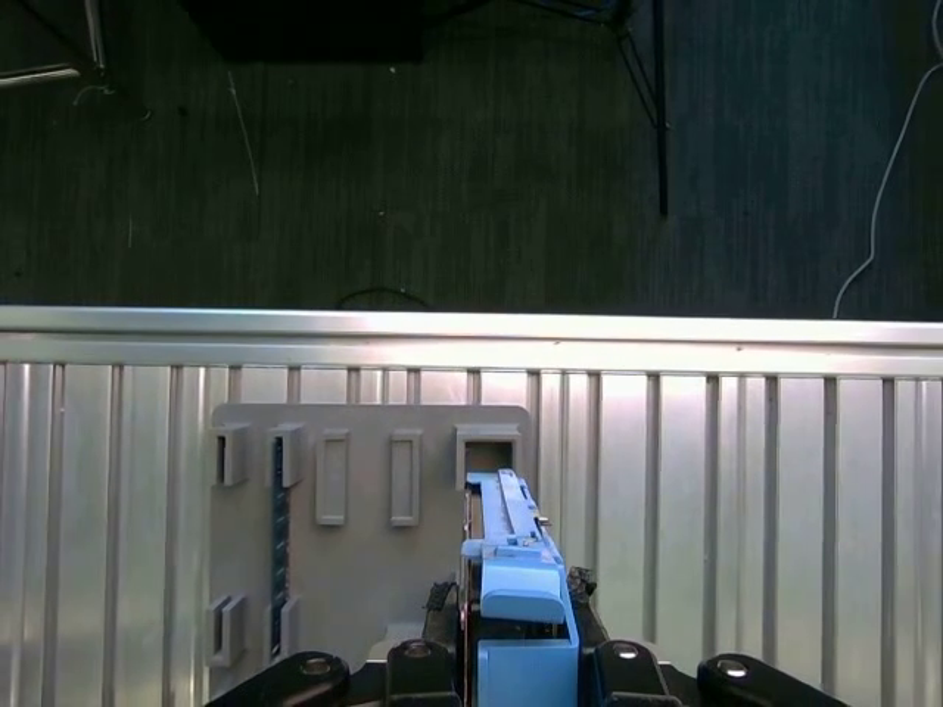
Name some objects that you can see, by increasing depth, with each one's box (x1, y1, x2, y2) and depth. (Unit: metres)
- black metal stand: [611, 0, 670, 217]; 1.105 m
- black box: [181, 0, 423, 63]; 1.120 m

